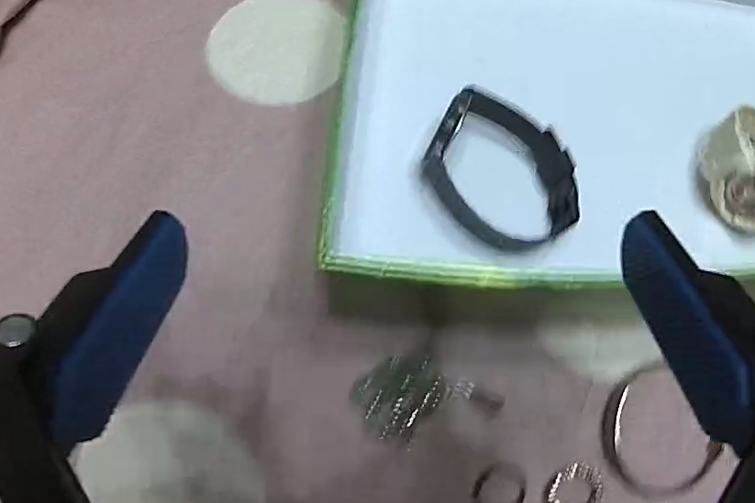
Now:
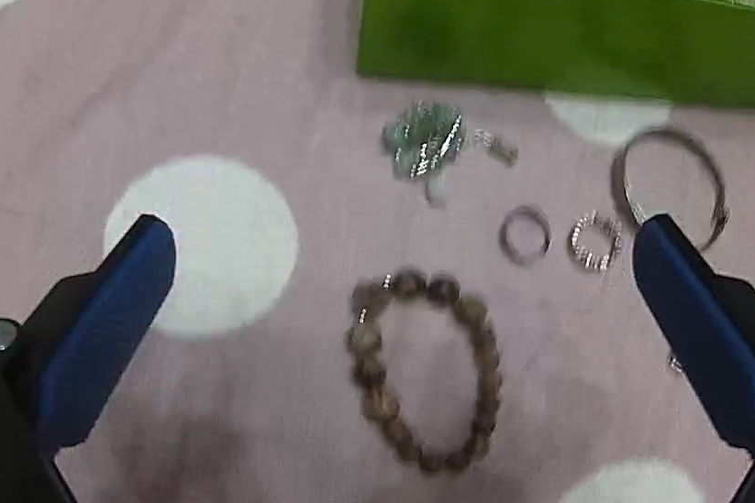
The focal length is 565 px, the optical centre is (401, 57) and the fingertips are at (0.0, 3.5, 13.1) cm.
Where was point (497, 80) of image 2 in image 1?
[484, 315]
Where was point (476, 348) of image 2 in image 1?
out of view
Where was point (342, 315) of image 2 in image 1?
out of view
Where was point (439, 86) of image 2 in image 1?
[419, 322]
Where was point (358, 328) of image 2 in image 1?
out of view
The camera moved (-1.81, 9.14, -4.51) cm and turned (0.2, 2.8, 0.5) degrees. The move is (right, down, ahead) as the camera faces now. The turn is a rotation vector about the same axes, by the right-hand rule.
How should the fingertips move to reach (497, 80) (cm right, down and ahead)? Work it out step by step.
Same point in image 1: (484, 315)
Lens distortion: too large to triangulate
Depth ≈ 24.2 cm
Right of the camera = (x - centre x) · depth / focal length = (497 - 401) · 24.2 / 565 = 4.1 cm
Down from the camera = (y - centre y) · depth / focal length = (80 - 57) · 24.2 / 565 = 1.0 cm
From the fingertips = (right, down, depth) - fingertips = (4.1, 1.0, 24.2) - (0.0, 3.5, 13.1) = (4.1, -2.5, 11.1) cm
Would the fingertips close on that exact spot? no
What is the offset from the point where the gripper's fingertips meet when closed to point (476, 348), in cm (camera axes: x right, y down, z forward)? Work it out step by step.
Same point in image 1: out of view, so can't triangulate
Depth ≈ 17.8 cm
Right of the camera ≈ 2.6 cm
Down from the camera ≈ 10.2 cm
From the fingertips = (right, down, depth) - fingertips = (2.6, 10.2, 17.8) - (0.0, 3.5, 13.1) = (2.6, 6.7, 4.7) cm
Would the fingertips close on that exact spot? no
